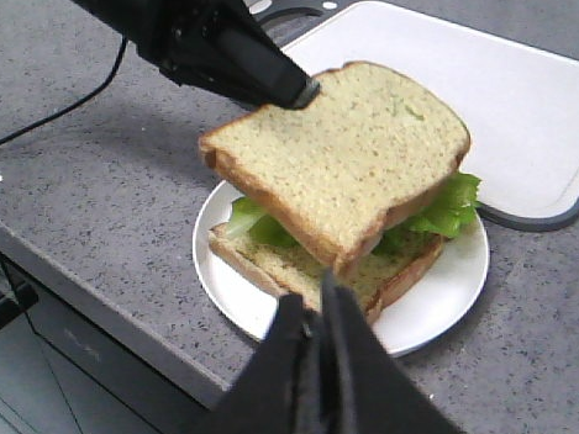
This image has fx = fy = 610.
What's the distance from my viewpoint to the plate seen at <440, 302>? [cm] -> Somewhere near 35.9 cm.
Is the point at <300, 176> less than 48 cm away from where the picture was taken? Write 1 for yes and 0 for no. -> 1
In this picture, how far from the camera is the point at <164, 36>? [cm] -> That's 34.3 cm.
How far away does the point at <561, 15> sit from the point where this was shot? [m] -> Close to 0.642 m.
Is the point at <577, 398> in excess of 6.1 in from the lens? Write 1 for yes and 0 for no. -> 1
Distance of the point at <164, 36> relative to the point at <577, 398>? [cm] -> About 29.7 cm.
